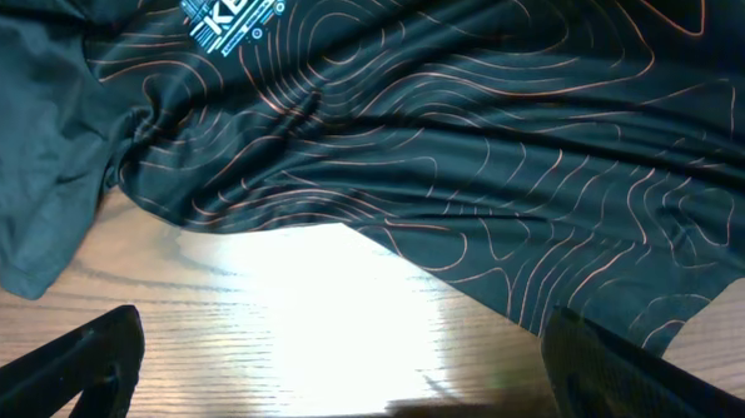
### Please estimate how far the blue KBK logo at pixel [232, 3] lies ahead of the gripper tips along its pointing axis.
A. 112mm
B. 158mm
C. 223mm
C

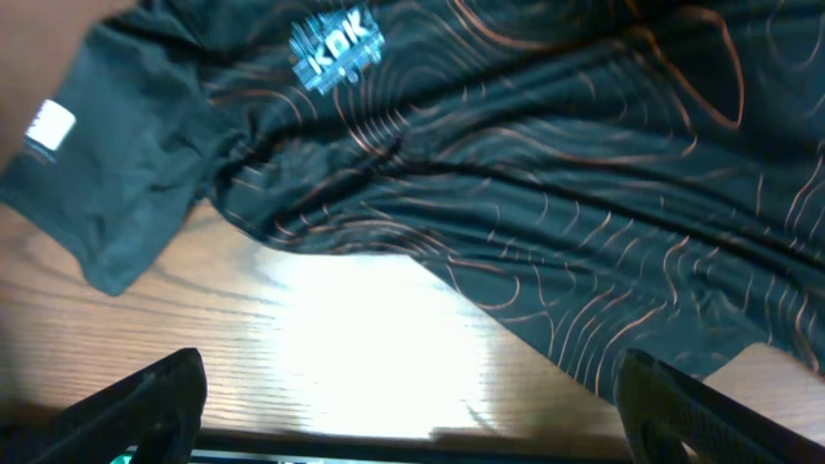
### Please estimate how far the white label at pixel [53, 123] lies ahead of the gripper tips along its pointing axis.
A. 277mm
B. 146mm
A

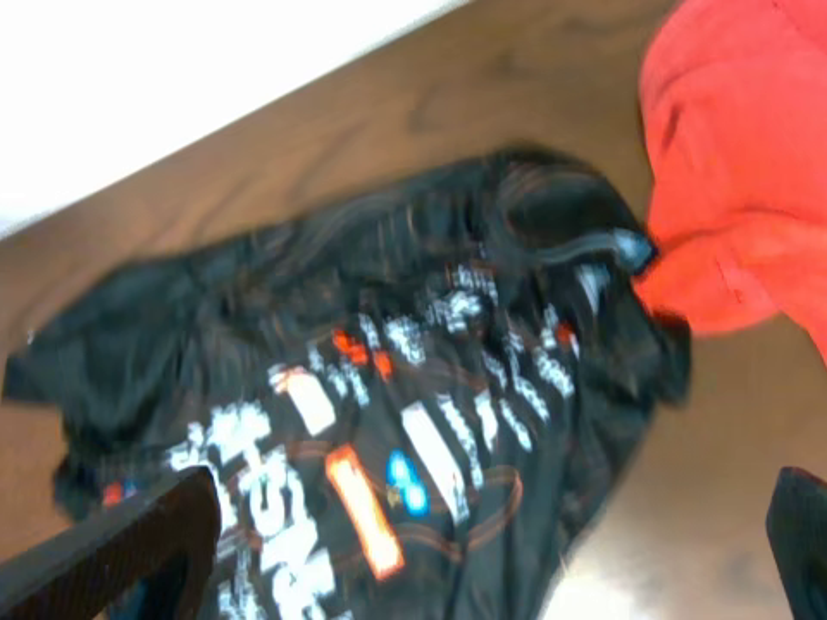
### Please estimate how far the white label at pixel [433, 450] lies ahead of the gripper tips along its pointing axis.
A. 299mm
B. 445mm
A

